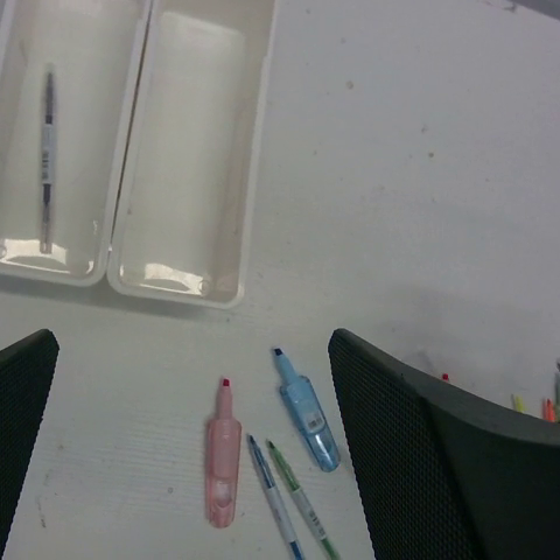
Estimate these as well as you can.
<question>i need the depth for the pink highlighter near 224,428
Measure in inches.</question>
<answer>In camera coordinates, the pink highlighter near 224,428 has a depth of 14.3 in.</answer>
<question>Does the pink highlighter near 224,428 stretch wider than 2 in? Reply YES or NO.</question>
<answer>NO.</answer>
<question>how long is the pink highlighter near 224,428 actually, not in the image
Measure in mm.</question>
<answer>The span of the pink highlighter near 224,428 along its longest direction is 117 mm.</answer>
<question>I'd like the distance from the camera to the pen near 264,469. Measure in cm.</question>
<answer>The camera sees the pen near 264,469 at a depth of 37.6 cm.</answer>
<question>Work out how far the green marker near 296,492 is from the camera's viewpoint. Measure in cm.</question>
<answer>The green marker near 296,492 appears at a camera distance of 38.2 cm.</answer>
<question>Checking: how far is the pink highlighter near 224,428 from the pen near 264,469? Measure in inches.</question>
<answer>The distance from the pink highlighter near 224,428 to the pen near 264,469 is 2.0 in.</answer>
